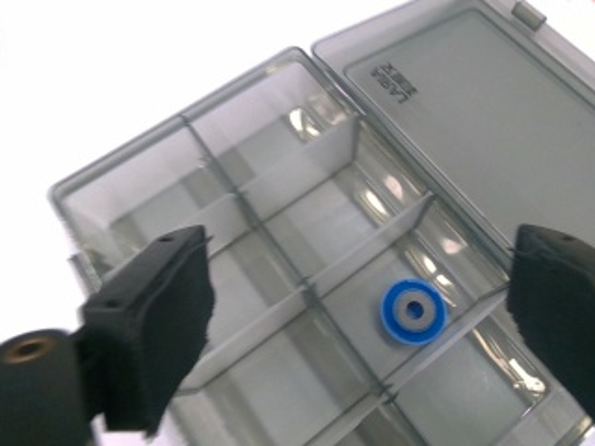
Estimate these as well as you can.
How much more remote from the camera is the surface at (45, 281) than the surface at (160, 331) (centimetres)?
13.7

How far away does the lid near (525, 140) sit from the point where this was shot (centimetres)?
20.6

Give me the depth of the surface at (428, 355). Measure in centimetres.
17.8

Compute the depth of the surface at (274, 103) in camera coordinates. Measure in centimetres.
21.2

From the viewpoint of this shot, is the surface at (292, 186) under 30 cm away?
Yep

